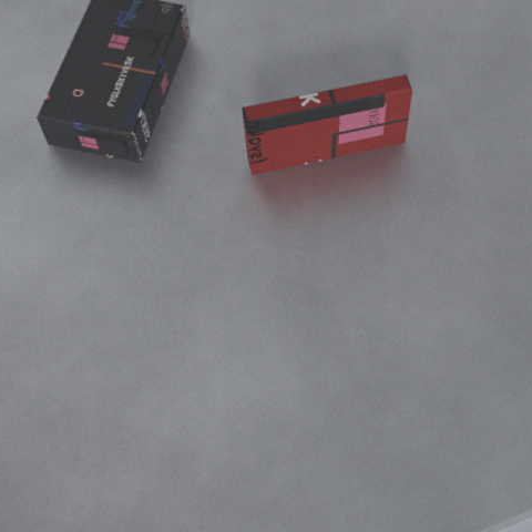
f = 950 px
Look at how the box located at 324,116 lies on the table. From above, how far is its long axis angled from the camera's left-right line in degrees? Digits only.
13
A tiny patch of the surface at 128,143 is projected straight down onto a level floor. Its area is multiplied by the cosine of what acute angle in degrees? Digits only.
90
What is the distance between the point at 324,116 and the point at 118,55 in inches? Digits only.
3.4
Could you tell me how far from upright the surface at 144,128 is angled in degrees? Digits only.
0
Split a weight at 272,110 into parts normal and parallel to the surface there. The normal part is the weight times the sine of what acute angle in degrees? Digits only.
89
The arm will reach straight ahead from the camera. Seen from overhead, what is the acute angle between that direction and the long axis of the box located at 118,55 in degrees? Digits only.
19
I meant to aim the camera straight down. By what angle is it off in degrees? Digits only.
28
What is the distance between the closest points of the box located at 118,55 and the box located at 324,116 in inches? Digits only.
1.5
